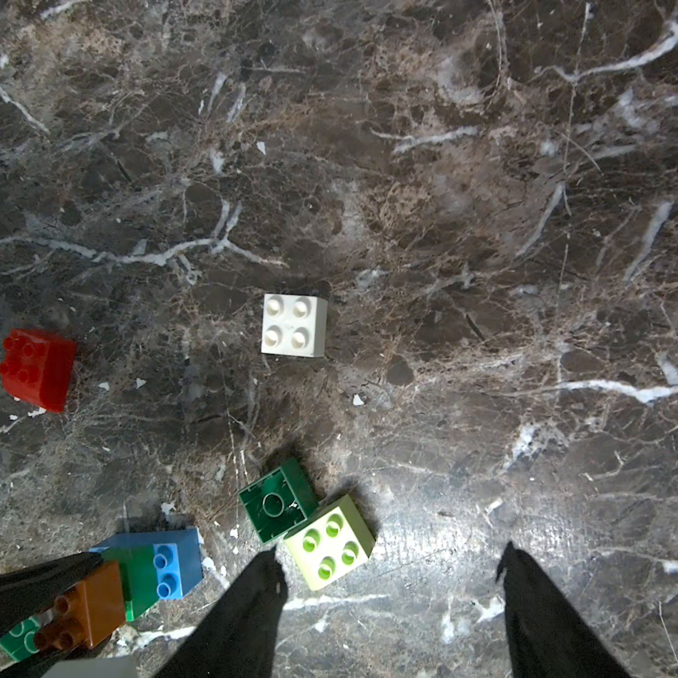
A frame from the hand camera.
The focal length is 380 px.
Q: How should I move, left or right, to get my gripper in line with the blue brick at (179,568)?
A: left
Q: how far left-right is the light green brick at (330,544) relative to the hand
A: 0.033 m left
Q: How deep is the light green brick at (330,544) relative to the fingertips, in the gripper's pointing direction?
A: 0.082 m
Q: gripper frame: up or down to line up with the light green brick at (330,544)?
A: down
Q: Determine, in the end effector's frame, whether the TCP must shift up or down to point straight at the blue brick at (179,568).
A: down
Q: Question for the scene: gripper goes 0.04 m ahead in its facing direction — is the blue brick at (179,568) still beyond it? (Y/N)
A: Y
